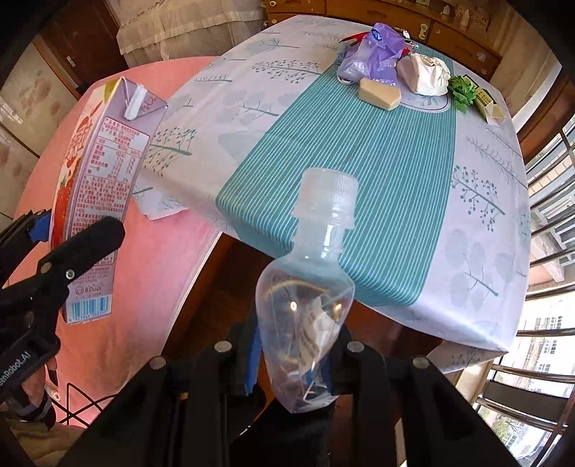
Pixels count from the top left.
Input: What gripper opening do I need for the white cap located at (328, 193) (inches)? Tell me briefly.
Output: I'd put it at 1.1 in.
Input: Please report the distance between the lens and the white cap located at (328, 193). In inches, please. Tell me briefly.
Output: 3.9 in.
